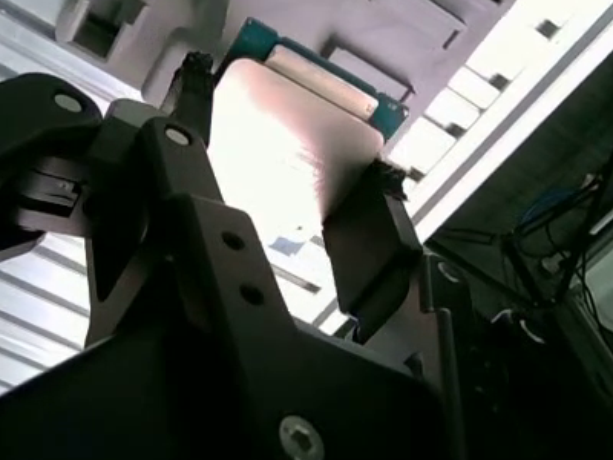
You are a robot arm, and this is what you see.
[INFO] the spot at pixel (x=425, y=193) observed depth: 43.1 centimeters.
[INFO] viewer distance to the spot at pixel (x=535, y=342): 11.5 centimeters.
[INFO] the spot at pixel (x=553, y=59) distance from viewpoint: 37.9 centimeters.
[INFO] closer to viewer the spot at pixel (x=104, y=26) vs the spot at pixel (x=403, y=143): The spot at pixel (x=104, y=26).
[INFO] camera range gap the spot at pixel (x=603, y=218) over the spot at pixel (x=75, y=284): 77.8 centimeters.
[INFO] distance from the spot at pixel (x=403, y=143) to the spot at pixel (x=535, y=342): 30.3 centimeters.
